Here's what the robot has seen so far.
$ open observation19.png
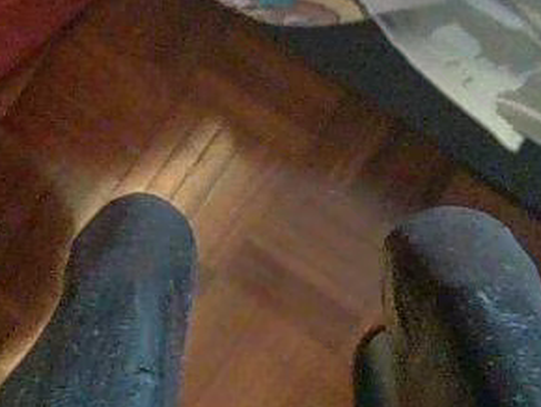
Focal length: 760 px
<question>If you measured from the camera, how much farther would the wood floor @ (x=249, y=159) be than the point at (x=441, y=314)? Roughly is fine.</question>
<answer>62 centimetres.</answer>
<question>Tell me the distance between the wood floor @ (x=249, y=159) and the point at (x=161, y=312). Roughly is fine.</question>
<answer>63 centimetres.</answer>
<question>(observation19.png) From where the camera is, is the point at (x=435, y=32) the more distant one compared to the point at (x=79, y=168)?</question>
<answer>No.</answer>
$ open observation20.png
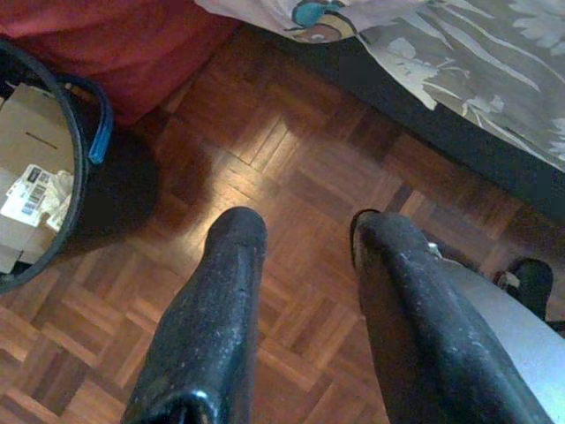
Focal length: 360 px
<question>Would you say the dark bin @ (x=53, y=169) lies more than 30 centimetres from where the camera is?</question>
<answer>Yes.</answer>
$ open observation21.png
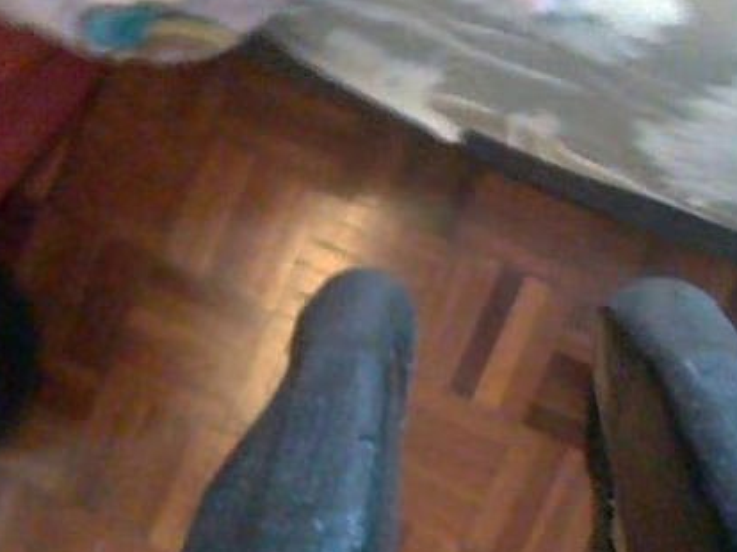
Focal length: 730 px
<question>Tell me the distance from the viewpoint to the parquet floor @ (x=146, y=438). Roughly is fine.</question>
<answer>72 centimetres.</answer>
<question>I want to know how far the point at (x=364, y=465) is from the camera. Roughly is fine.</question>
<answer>6 centimetres.</answer>
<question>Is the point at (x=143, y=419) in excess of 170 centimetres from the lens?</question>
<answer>No.</answer>
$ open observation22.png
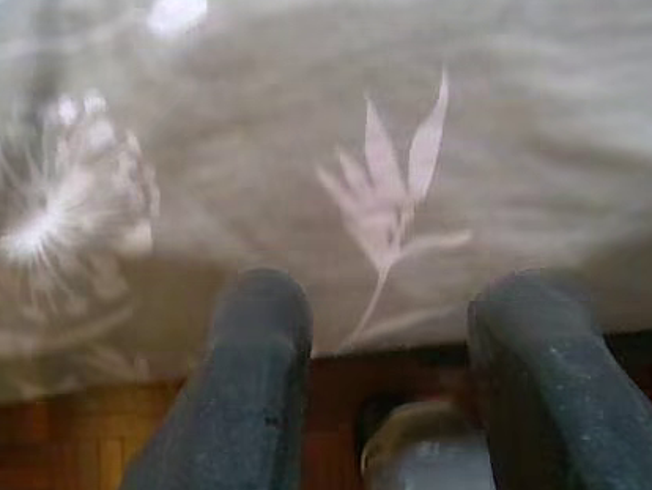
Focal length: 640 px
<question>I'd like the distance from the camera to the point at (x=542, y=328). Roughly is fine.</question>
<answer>8 centimetres.</answer>
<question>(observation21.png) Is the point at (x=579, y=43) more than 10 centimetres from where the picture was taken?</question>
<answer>Yes.</answer>
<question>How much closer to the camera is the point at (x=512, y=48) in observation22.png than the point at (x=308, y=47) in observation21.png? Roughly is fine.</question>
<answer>19 centimetres.</answer>
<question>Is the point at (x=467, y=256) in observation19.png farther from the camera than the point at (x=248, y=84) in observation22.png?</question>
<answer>No.</answer>
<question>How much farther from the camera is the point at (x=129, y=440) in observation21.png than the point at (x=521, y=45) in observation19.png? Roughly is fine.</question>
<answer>31 centimetres.</answer>
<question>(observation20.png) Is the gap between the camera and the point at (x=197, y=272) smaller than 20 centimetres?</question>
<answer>Yes.</answer>
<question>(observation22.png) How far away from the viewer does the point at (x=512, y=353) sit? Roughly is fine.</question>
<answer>8 centimetres.</answer>
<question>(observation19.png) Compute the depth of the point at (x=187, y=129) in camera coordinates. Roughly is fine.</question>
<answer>70 centimetres.</answer>
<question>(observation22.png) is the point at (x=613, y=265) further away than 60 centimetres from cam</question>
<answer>No.</answer>
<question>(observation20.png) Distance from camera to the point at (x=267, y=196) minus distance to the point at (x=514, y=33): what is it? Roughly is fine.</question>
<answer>39 centimetres.</answer>
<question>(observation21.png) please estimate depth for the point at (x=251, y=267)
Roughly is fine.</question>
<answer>70 centimetres.</answer>
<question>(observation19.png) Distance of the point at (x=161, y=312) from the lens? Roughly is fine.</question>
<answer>7 centimetres.</answer>
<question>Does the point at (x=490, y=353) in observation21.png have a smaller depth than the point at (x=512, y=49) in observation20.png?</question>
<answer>No.</answer>
